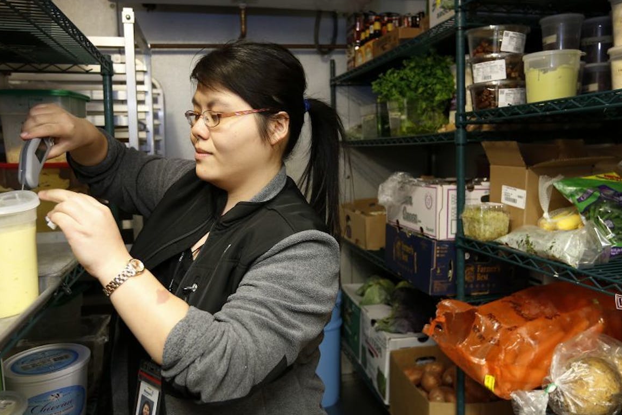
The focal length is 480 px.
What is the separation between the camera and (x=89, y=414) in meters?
1.39

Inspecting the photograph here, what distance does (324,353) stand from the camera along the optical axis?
2.59 meters

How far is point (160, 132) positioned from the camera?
2.62 metres

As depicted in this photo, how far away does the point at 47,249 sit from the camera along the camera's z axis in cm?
114

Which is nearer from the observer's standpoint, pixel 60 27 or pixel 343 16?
pixel 60 27

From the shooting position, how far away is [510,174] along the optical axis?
5.43 feet

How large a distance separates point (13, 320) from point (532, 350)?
4.47 ft

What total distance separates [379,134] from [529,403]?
60.3 inches

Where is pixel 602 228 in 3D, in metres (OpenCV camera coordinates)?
(0.83, 0.06, 1.36)

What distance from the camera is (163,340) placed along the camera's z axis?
82 centimetres

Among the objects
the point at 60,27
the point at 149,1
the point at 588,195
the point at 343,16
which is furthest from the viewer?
the point at 343,16

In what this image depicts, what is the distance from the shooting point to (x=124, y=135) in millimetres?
2190

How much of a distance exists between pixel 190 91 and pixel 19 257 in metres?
2.16

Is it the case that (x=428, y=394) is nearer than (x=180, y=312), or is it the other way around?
(x=180, y=312)

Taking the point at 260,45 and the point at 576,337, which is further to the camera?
the point at 576,337

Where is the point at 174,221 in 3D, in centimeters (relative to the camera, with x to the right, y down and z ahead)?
(-36, 4, 126)

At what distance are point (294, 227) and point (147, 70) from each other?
1646mm

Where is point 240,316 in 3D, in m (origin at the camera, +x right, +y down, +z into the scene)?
(-0.13, 0.20, 0.88)

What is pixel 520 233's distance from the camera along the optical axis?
154cm

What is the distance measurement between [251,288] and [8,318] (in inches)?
15.3

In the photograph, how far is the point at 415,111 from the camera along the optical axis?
2155 mm

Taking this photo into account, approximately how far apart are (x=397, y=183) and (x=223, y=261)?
1.37 metres

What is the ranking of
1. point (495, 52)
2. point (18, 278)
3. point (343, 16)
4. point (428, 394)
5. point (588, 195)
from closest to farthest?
point (18, 278) < point (588, 195) < point (495, 52) < point (428, 394) < point (343, 16)
